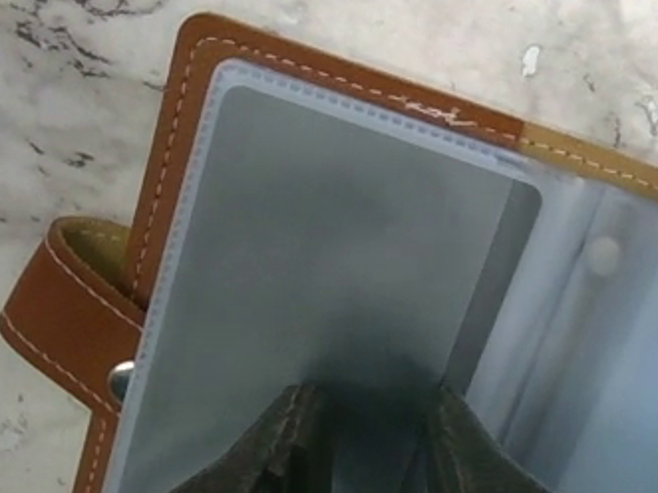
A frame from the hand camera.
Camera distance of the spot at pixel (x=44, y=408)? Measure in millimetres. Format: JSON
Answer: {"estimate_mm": 170}
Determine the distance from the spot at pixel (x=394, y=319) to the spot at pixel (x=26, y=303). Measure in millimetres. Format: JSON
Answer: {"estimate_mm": 68}
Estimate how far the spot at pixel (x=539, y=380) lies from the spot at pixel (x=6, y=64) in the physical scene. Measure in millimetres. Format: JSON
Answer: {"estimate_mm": 107}
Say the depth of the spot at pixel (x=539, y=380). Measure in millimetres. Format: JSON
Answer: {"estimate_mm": 144}
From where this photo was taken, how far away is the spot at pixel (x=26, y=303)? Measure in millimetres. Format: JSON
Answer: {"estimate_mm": 162}
